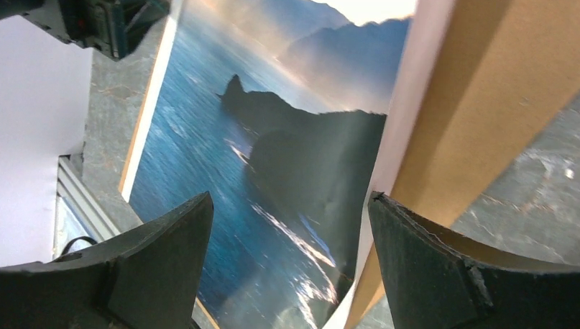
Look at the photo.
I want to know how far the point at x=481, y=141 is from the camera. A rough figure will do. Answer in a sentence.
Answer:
Looking through the camera, the point at x=481, y=141 is about 6 inches away.
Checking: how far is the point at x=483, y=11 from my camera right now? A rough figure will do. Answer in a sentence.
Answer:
From the lens, the point at x=483, y=11 is about 6 inches away.
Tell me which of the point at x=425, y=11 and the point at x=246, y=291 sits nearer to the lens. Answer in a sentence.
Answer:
Between the point at x=425, y=11 and the point at x=246, y=291, the one that comes first in depth is the point at x=425, y=11.
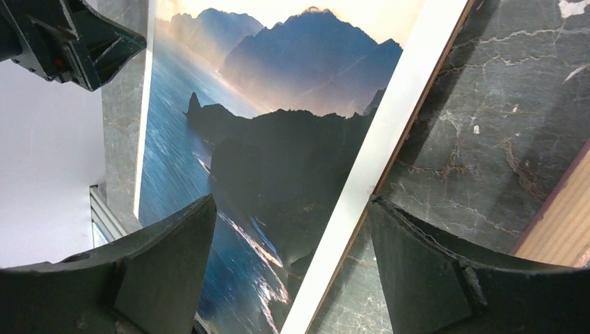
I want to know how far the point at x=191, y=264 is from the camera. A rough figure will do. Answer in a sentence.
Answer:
Looking through the camera, the point at x=191, y=264 is about 4 inches away.
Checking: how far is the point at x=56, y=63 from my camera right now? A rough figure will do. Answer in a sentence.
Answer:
From the lens, the point at x=56, y=63 is about 10 inches away.
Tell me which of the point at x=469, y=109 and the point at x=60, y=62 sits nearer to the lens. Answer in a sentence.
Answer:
Between the point at x=469, y=109 and the point at x=60, y=62, the one that comes first in depth is the point at x=469, y=109.
